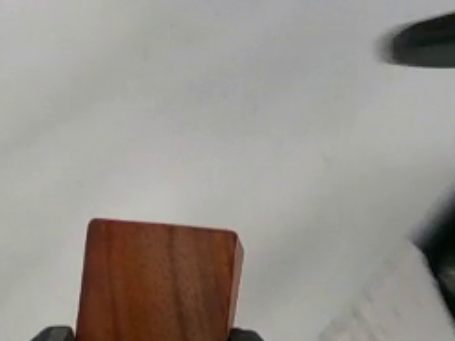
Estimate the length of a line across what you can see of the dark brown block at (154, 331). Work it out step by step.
Real size ≈ 2.8 cm
Edge pixels: (79, 323), (226, 339)
Size in the image = sqrt((226 - 79)^2 + (339 - 323)^2) = 148 px
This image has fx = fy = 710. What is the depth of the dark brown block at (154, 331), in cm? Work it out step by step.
Depth = focal length * real size / size in the image = 710 * 2.8 / 148 = 13.4 cm
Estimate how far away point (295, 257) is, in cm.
41.3
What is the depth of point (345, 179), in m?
0.43
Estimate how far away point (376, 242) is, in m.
0.45
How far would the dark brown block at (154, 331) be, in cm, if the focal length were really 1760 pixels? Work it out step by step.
Depth = focal length * real size / size in the image = 1760 * 2.8 / 148 = 33.3 cm
